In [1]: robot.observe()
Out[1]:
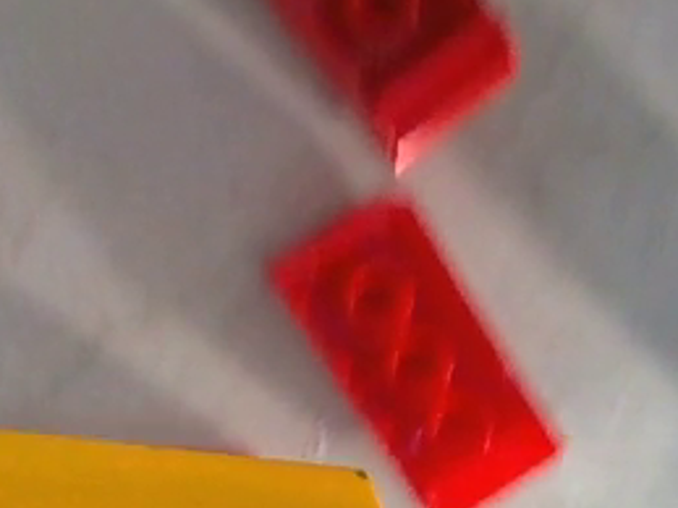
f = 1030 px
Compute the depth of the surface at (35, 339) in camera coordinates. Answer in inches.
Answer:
~9 in
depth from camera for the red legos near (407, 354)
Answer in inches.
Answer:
~8 in
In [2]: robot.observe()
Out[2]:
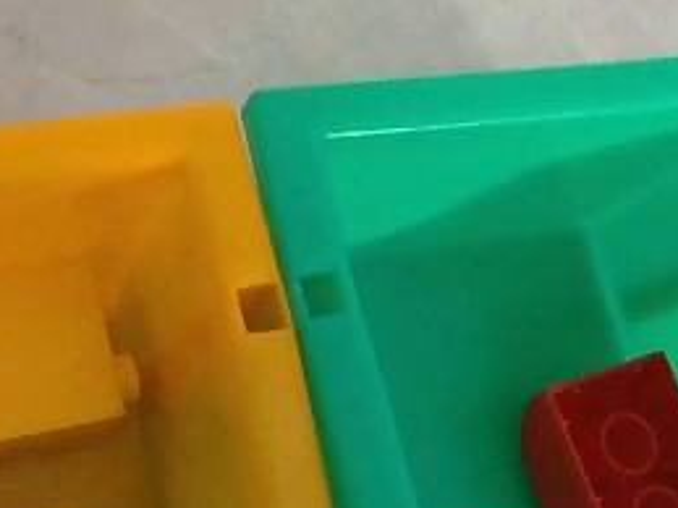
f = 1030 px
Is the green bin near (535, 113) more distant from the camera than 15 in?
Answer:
nope
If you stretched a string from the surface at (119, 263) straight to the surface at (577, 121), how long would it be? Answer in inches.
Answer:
~3 in
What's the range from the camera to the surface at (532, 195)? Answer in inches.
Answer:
~9 in
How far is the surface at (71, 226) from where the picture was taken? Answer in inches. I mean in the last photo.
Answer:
~7 in
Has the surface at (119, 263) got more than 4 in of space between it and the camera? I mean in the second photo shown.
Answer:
yep
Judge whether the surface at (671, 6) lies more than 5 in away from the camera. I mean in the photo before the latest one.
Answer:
yep
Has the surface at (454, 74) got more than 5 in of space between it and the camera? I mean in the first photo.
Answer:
yep
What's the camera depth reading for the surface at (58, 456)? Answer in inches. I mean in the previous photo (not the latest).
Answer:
~3 in
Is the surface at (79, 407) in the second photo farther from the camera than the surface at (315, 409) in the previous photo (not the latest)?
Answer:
nope
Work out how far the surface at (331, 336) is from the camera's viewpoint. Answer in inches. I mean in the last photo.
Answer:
~6 in
